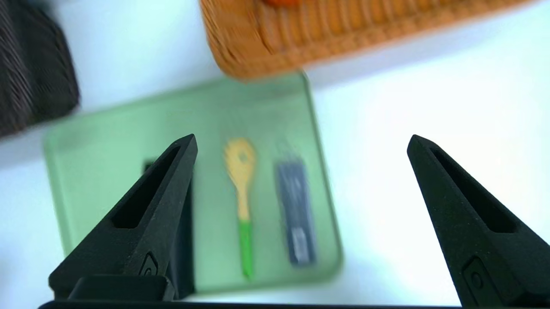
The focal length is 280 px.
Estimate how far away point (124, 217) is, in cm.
7.8
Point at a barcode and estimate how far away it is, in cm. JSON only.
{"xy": [298, 235], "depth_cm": 32.5}
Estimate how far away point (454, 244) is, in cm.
8.5
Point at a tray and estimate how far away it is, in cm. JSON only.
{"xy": [102, 145], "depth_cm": 38.8}
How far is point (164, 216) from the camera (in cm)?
8.5
